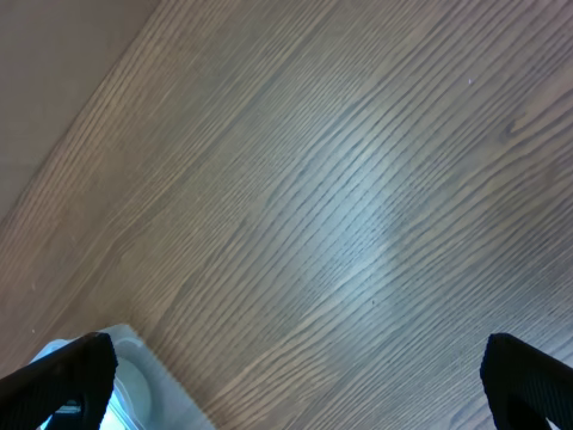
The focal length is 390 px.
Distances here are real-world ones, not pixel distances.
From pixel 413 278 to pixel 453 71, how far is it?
0.199 meters

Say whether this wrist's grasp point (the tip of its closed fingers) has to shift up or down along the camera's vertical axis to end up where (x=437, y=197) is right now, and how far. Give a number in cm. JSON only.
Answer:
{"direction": "up", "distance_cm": 5.1}

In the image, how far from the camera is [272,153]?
41.3cm

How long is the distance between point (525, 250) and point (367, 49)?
0.786ft

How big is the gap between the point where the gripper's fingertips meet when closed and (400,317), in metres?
0.312

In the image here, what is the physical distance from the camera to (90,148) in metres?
0.489

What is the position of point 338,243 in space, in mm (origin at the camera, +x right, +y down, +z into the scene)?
(53, 29, 395)

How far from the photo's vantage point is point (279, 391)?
423 mm

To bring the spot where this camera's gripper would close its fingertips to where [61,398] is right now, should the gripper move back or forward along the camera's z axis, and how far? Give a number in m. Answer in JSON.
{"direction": "back", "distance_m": 0.019}

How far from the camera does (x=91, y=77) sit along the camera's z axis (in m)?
0.463

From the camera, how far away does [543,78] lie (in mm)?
331

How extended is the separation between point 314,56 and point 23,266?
0.477 m

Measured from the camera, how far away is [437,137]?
361mm

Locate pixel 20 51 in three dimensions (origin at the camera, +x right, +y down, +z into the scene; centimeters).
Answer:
(-26.3, -16.2, 38.4)

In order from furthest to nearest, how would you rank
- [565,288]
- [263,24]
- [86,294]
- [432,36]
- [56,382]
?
[86,294]
[263,24]
[432,36]
[565,288]
[56,382]

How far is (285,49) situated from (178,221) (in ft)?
0.740

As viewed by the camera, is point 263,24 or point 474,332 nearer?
point 474,332

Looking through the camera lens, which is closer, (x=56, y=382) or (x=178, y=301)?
(x=56, y=382)

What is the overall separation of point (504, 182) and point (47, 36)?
1.526ft

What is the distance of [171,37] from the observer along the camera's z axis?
446 mm

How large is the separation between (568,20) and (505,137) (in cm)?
10.8

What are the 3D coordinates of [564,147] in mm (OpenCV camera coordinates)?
(241, -58, 329)

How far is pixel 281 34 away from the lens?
40.4cm

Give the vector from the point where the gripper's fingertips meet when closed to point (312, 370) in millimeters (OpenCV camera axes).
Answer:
(26, 131, 315)

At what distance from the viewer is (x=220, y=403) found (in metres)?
0.447

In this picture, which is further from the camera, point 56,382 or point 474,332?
point 474,332

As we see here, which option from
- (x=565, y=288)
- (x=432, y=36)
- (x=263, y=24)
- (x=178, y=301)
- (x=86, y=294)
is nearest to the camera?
(x=565, y=288)
